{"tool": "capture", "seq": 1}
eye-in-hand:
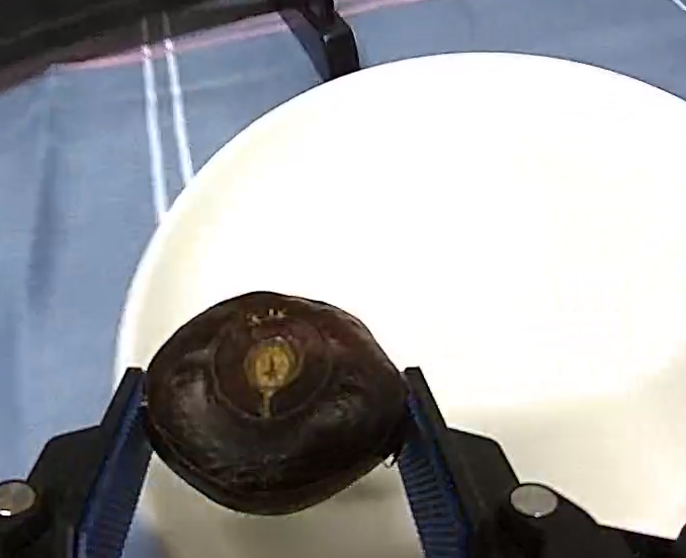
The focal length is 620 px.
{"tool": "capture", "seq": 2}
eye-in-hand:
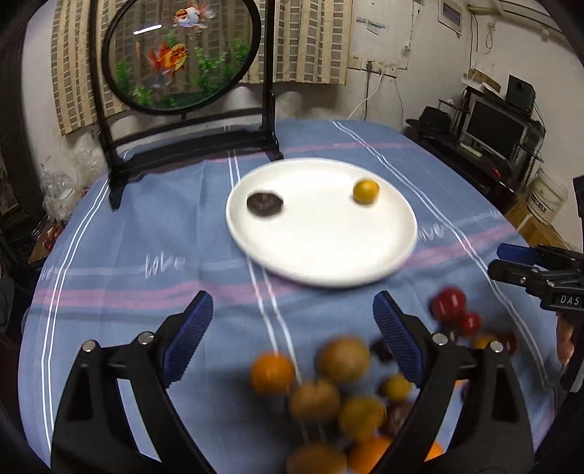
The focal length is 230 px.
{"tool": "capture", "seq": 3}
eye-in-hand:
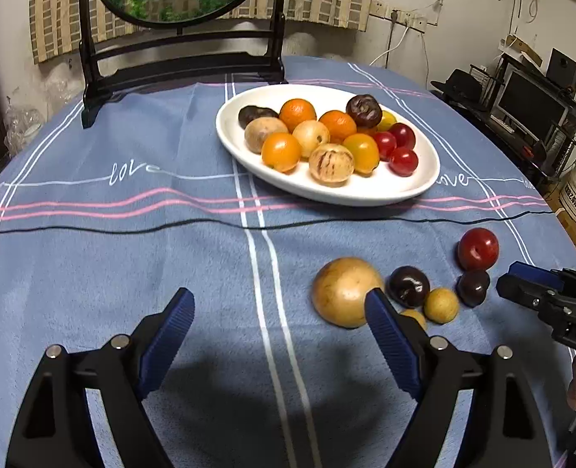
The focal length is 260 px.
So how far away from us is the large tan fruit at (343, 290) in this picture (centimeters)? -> 14.2 centimeters
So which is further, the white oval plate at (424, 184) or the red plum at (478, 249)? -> the white oval plate
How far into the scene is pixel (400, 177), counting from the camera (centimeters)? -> 25.6 centimeters
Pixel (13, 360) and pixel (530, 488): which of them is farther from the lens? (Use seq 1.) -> pixel (13, 360)
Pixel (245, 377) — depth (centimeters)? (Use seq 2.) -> 16.0 centimeters
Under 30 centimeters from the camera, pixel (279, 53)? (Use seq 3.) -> no
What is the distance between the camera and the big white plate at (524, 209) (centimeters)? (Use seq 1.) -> 23.1 centimeters
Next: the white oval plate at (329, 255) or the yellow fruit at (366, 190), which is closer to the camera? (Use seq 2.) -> the white oval plate
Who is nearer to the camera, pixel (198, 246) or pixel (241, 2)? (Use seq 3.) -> pixel (198, 246)
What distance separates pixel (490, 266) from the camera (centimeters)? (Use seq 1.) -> 21.9 centimeters
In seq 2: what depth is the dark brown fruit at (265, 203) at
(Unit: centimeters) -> 29.2 centimeters
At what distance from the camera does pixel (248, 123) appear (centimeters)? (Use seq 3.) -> 26.5 centimeters
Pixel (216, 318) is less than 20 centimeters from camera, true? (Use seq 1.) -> yes
